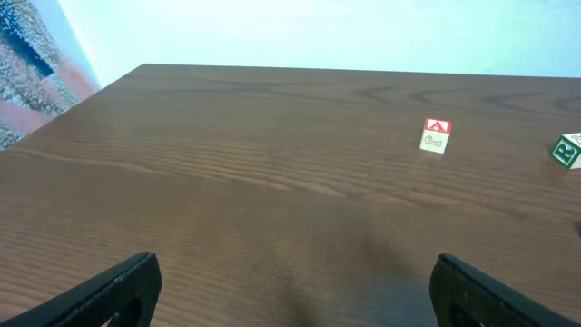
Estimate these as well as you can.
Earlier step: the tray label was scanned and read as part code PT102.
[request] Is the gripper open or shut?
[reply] The gripper is open, with its two fingers apart.
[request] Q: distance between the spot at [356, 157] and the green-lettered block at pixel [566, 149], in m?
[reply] 0.236 metres
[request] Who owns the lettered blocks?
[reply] Can't tell from the photo.
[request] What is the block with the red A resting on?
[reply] It is resting on a brown wood-grain surface.
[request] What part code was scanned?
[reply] The scanned part code was PT102.
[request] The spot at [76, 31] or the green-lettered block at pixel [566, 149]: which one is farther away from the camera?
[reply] The spot at [76, 31]
